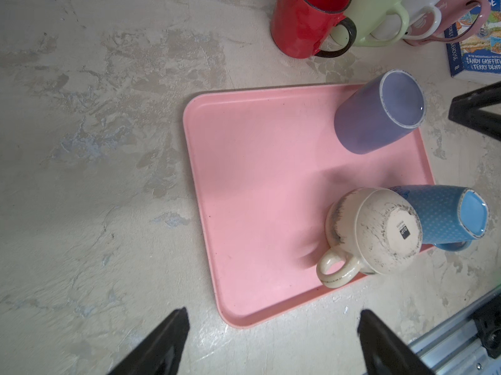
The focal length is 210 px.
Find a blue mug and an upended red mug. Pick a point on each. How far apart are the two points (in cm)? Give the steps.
Blue mug: at (382, 112), depth ≈ 25.1 cm
Upended red mug: at (305, 20), depth ≈ 26.3 cm
Gap in the image plane ≈ 14.4 cm
Depth gap = 26.3 − 25.1 = 1.2 cm
Total distance = √(gap in the image plane² + depth gap²) = √(14.4² + 1.2²) = 14.4 cm
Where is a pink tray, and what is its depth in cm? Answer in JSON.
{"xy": [273, 167], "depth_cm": 29.0}
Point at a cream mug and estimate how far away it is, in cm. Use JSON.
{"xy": [374, 232], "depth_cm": 22.2}
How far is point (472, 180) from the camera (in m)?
0.409
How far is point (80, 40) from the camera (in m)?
0.247
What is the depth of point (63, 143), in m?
0.228
